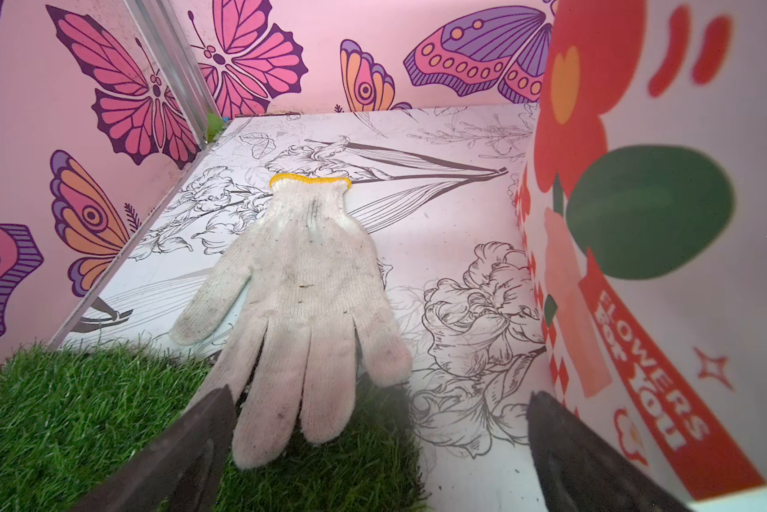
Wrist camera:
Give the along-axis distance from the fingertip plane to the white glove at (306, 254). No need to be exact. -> 14 cm
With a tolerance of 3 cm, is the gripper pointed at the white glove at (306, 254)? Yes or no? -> No
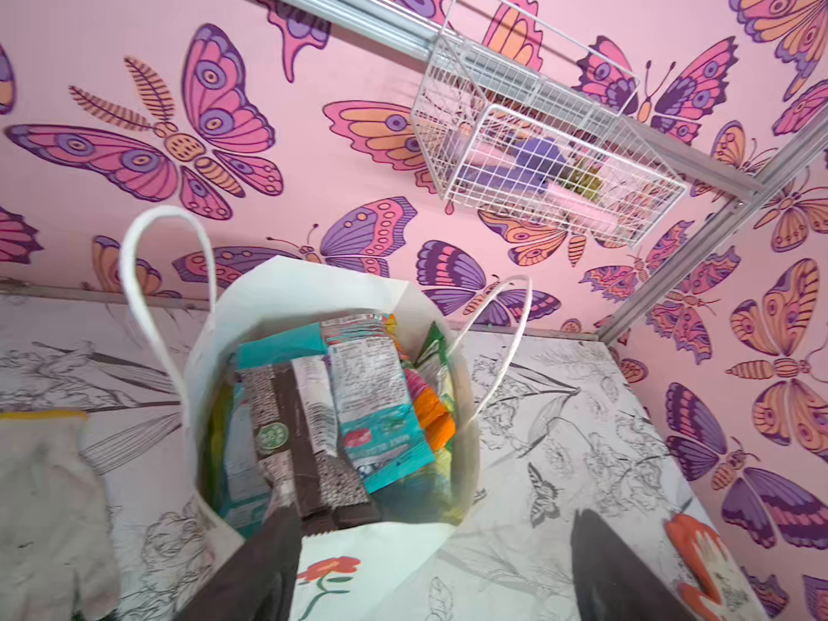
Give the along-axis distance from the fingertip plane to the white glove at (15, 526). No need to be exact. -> 16 cm
